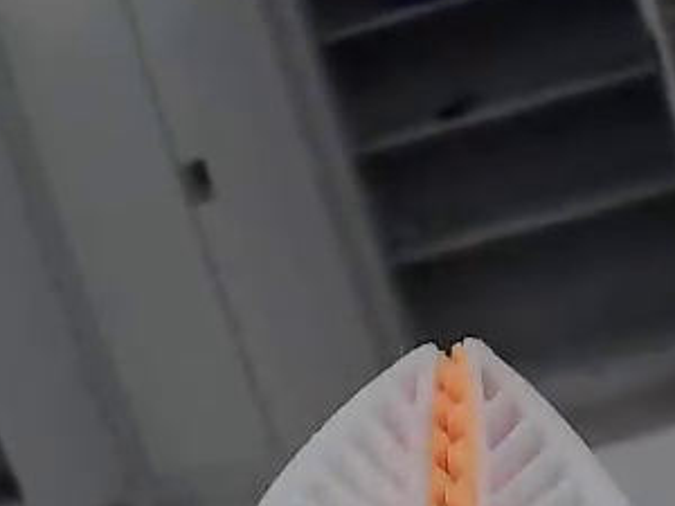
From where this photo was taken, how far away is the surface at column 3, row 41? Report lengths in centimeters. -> The camera is 388.7 centimeters from the surface at column 3, row 41.
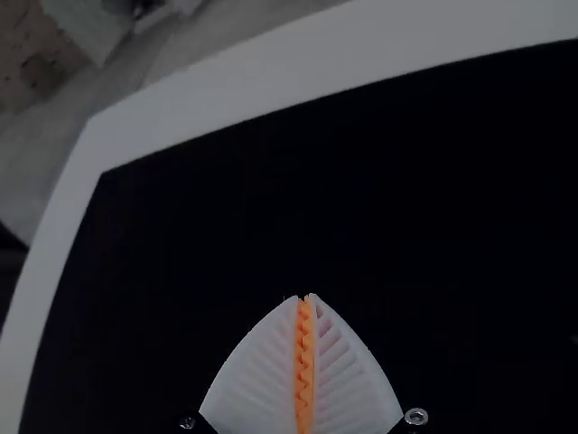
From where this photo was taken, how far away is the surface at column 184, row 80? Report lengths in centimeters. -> The camera is 92.4 centimeters from the surface at column 184, row 80.
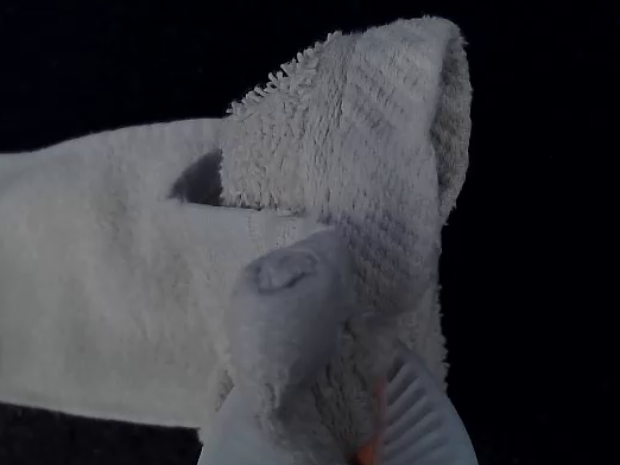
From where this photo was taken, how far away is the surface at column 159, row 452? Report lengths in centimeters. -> The camera is 21.4 centimeters from the surface at column 159, row 452.
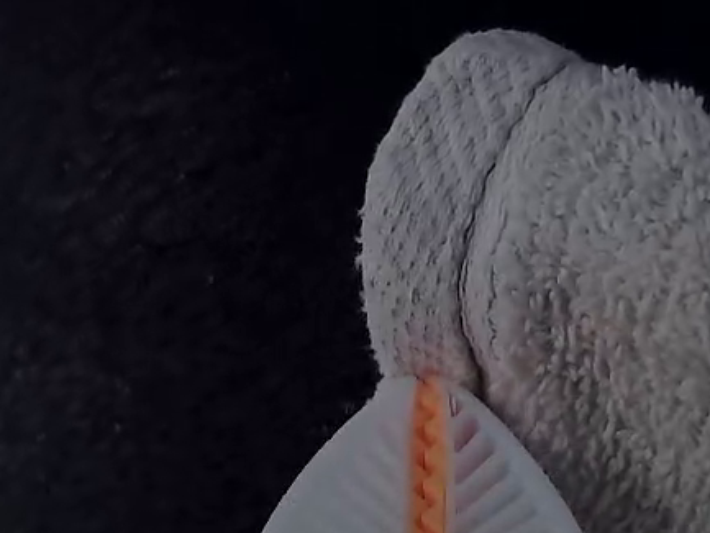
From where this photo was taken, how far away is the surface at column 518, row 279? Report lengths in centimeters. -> The camera is 13.6 centimeters from the surface at column 518, row 279.
